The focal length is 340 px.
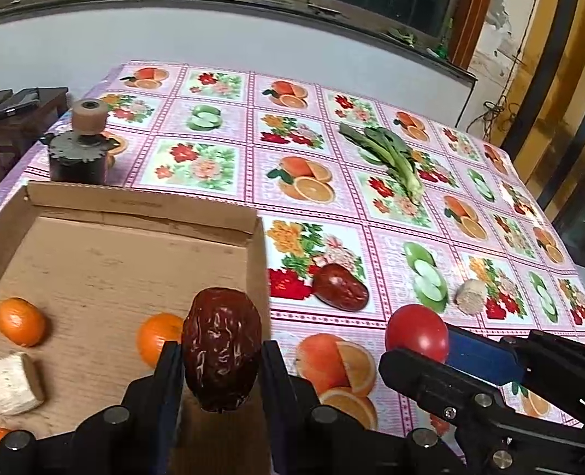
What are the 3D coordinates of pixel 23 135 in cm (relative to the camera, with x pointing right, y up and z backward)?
(-92.3, 39.8, -87.4)

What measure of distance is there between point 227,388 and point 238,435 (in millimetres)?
96

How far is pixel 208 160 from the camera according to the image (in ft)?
1.204

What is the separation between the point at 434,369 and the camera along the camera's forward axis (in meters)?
0.114

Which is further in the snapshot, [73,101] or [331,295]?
[73,101]

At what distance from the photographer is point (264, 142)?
42.8 centimetres

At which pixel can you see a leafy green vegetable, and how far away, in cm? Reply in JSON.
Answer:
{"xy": [389, 158], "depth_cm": 46.2}

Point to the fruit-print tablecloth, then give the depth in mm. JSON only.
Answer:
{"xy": [209, 164], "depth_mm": 361}

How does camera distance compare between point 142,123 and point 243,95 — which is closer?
point 142,123

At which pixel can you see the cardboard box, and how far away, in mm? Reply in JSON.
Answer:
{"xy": [149, 213], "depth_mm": 250}

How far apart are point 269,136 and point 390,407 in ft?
1.177

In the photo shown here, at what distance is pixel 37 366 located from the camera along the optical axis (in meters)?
0.153

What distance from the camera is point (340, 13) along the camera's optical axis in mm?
1114

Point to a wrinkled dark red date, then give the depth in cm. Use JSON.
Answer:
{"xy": [221, 346], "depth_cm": 10.3}

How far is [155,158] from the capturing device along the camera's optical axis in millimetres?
349

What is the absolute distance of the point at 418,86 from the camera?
4.286 ft

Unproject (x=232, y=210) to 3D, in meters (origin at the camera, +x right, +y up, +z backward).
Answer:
(-0.046, 0.021, -0.259)

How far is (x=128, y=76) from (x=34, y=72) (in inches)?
40.56

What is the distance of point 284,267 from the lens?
0.283 meters

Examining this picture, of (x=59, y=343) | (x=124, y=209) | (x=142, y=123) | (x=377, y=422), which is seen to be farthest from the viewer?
(x=142, y=123)

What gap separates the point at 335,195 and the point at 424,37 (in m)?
1.316

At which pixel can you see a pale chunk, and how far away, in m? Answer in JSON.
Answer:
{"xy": [470, 296], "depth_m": 0.296}
